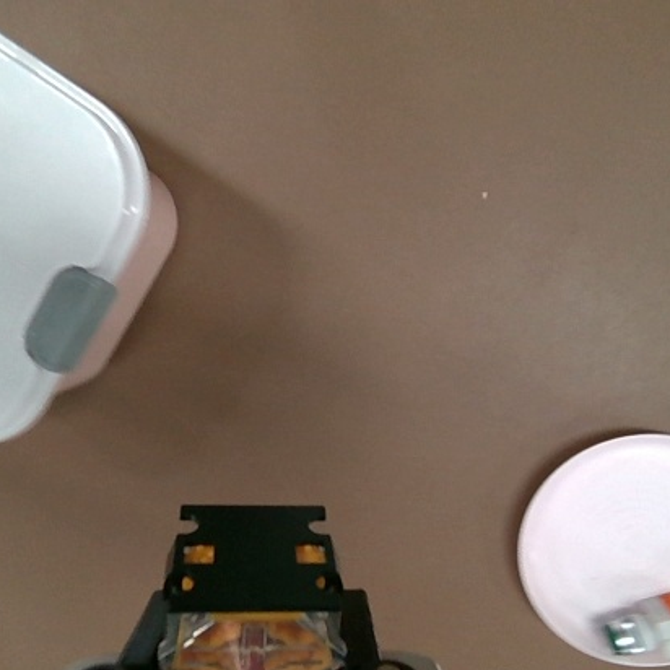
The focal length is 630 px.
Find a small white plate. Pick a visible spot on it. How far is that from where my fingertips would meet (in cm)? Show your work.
Where the fingertips would meet: pixel (258, 622), depth ≈ 16.4 cm
Small white plate: pixel (644, 516), depth ≈ 48.7 cm
Forward = object depth - fingertip depth = 48.7 - 16.4 = 32.3 cm
Right of the fingertips ≈ 28.0 cm
Down from the fingertips ≈ 3.7 cm
Distance = sqrt(forward^2 + right^2 + down^2) = sqrt(32.3^2 + 28.0^2 + 3.7^2) = 42.9 cm
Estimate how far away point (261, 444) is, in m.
0.53
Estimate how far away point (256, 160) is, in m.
0.51
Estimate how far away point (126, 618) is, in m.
0.57
